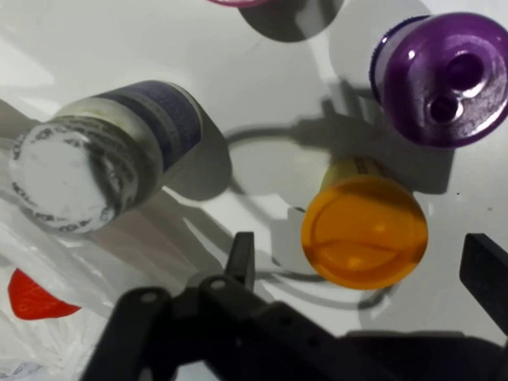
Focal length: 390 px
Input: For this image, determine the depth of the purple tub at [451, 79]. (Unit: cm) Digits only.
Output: 13.0
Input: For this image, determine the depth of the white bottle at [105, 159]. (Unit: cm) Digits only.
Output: 12.6
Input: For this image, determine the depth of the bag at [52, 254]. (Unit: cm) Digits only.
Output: 16.7
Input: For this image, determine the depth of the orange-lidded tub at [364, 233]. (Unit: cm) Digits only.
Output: 16.2
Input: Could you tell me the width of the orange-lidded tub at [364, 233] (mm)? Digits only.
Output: 52
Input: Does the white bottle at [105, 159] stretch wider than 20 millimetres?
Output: yes
